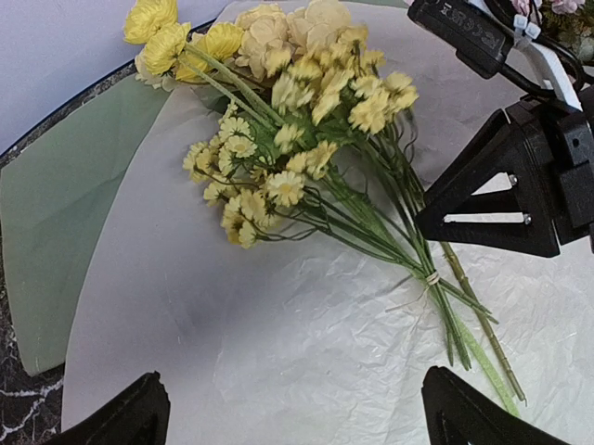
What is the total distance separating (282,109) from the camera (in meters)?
0.210

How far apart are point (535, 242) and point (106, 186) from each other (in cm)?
32.8

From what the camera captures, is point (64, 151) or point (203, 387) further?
point (64, 151)

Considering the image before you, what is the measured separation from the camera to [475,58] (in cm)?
12.0

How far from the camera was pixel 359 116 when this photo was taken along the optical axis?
19.2 cm

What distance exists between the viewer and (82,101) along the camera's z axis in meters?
0.316

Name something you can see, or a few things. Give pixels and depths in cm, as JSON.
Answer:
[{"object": "flowers", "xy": [306, 158], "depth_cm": 20.6}, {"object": "green sheet", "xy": [46, 250], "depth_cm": 24.8}]

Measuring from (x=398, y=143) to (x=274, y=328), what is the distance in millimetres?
184

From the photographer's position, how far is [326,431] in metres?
0.198

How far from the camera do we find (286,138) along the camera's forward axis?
20.9 centimetres

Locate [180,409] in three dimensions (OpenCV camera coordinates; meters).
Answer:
(-0.084, 0.143, 0.208)

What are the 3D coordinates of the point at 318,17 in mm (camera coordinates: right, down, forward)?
(23, -161, 211)

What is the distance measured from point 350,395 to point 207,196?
18.3 cm

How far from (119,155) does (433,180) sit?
29.0 centimetres

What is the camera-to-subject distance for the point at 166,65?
0.250 meters

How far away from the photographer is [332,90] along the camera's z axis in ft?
0.625

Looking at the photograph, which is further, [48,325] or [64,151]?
[64,151]
